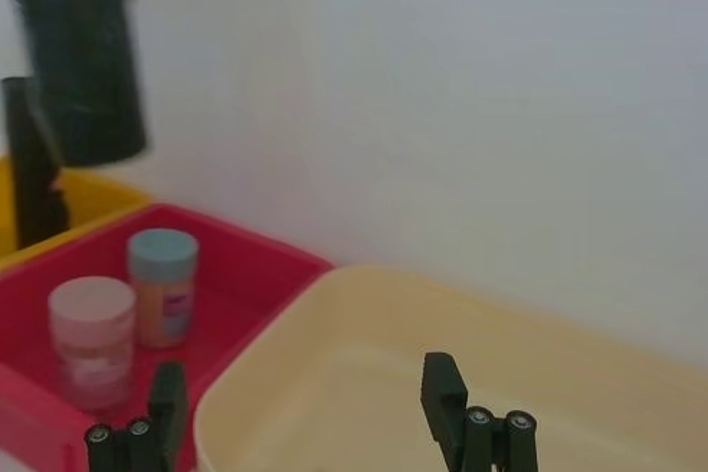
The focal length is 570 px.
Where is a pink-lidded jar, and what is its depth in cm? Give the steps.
Pixel: (91, 308)
Edges: (53, 344), (133, 344)
Apparent size = 133 − 53 = 80 px
Real size ≈ 4.6 cm
Distance from the camera = focal length × real size ÷ apparent size = 570 × 4.6 ÷ 80 = 32.8 cm
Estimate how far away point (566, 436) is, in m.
0.409
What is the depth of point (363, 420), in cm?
40.1
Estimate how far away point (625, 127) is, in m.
0.357
